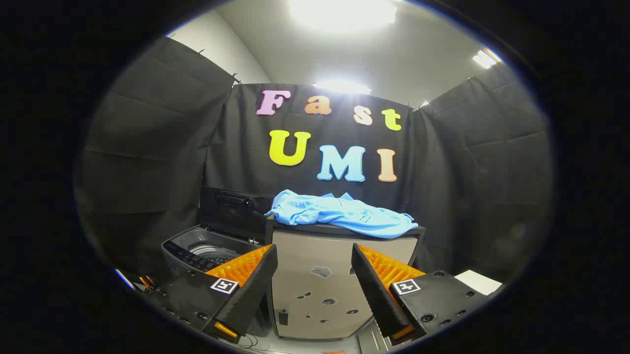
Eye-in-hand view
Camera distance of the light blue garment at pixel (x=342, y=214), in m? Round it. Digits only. 0.35
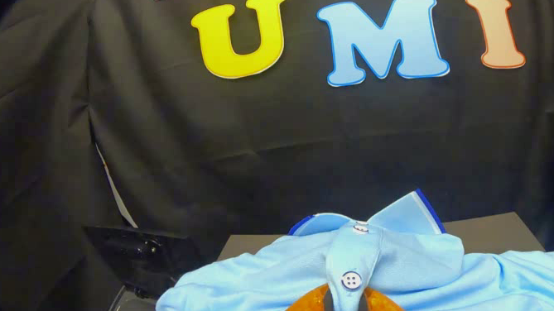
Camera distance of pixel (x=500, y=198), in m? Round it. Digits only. 0.71
